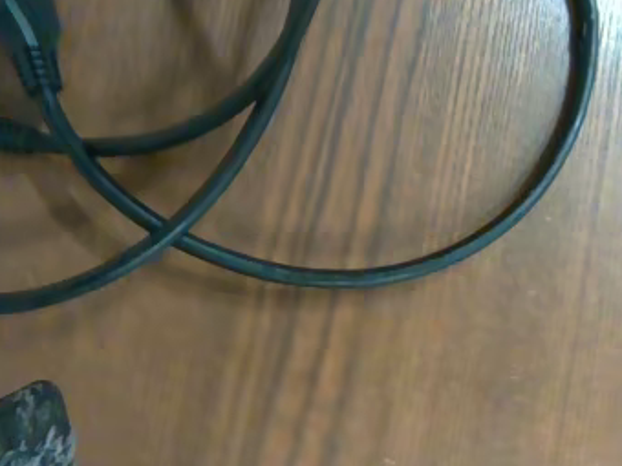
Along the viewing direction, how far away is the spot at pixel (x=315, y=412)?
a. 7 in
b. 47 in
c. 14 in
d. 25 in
a

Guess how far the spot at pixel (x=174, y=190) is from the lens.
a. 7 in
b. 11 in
a

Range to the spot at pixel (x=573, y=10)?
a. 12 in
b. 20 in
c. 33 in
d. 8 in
d

